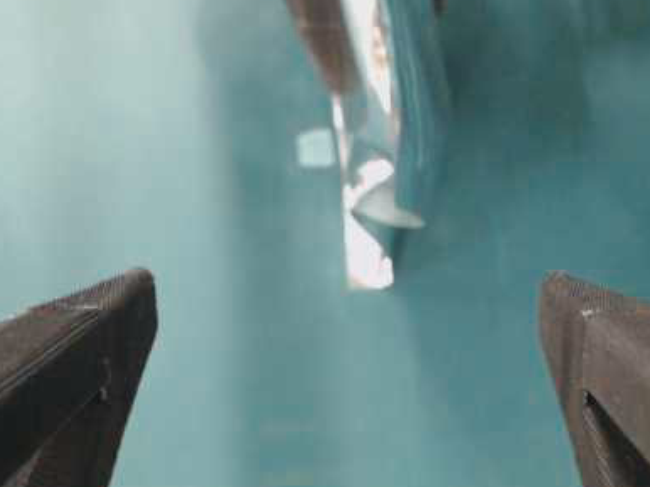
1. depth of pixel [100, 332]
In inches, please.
about 5.2 in
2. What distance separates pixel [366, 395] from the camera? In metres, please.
about 0.373 m
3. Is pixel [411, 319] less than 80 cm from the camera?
yes
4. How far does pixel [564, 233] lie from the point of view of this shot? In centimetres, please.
about 38.3 cm
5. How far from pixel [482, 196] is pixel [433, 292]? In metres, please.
about 0.039 m
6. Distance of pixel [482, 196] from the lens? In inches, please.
about 15.2 in
